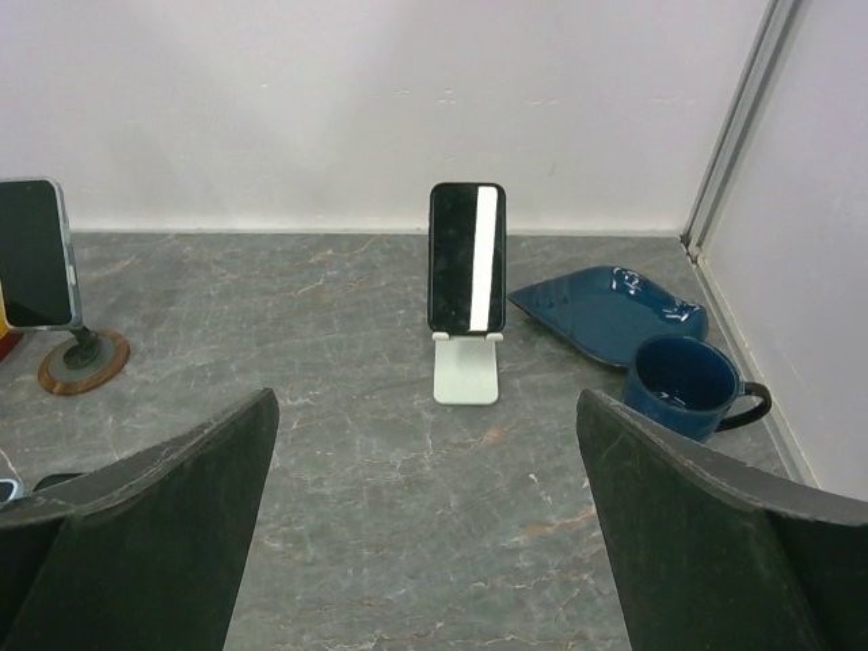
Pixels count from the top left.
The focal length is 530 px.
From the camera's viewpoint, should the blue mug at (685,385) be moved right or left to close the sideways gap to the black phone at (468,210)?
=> left
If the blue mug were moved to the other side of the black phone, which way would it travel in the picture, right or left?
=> left
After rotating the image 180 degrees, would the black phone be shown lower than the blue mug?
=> yes
